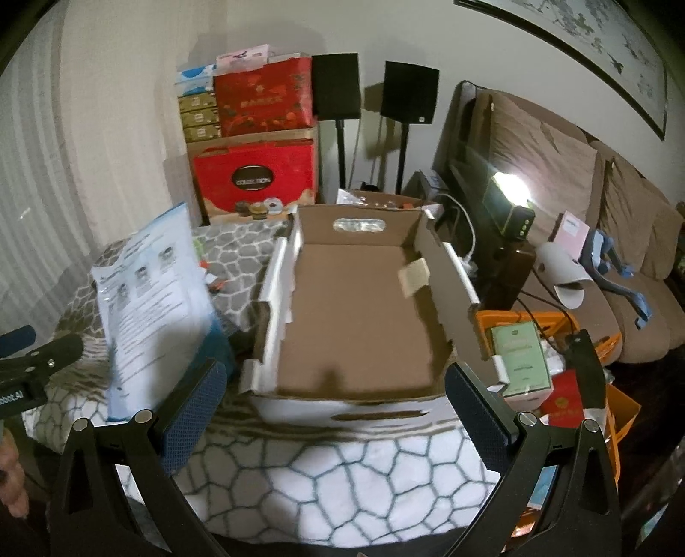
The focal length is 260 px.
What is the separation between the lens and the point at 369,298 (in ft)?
0.970

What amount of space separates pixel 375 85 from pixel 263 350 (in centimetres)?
108.9

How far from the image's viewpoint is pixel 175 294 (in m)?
0.202

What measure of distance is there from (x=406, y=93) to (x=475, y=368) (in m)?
0.886

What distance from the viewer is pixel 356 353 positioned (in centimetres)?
24.4

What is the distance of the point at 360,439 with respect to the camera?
0.603 feet

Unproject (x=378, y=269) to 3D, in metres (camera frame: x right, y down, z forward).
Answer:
(0.054, -0.019, 0.333)

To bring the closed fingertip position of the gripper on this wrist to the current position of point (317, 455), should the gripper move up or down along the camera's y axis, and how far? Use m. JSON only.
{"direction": "down", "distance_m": 0.096}

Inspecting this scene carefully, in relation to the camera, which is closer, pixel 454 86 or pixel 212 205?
pixel 212 205

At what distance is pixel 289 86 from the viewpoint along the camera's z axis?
0.554 m

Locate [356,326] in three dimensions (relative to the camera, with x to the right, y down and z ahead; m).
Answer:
(0.021, 0.042, 0.267)

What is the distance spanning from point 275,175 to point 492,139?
0.736 metres

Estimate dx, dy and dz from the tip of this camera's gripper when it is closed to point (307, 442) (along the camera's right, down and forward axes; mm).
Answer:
(-24, 88, 52)

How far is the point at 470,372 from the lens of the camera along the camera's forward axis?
0.090 meters

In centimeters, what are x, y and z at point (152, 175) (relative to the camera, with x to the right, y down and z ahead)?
(-44.4, -26.5, 48.2)

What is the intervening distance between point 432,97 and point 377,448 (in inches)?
39.00

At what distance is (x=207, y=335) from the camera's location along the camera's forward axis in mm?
191

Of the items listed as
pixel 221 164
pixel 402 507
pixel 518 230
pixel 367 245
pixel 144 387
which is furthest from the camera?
pixel 221 164

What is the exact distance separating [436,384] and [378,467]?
3.62 inches

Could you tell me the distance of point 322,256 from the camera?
0.349 metres

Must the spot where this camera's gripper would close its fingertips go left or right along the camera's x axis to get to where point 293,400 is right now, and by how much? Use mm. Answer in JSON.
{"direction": "left", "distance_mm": 26}

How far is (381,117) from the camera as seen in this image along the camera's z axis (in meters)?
0.928

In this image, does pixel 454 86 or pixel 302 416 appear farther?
pixel 454 86

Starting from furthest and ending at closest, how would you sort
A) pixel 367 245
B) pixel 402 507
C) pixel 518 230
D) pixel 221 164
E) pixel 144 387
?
pixel 221 164 → pixel 518 230 → pixel 367 245 → pixel 144 387 → pixel 402 507

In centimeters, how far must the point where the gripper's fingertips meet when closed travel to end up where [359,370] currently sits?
11.1

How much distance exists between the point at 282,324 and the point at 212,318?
7.4cm

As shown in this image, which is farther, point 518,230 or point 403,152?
point 403,152
